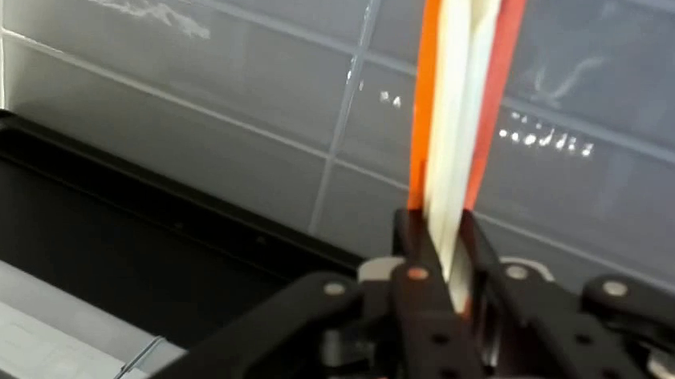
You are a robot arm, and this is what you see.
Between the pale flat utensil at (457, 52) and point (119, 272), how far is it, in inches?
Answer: About 18.7 inches.
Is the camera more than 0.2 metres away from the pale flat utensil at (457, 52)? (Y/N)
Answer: N.
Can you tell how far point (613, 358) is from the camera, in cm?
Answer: Roughly 9.4 centimetres from the viewpoint.
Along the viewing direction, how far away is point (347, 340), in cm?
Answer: It's 12.0 centimetres away.
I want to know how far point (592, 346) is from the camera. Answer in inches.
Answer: Point (592, 346) sits about 3.8 inches away.
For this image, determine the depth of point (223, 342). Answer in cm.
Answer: It's 10.1 centimetres away.
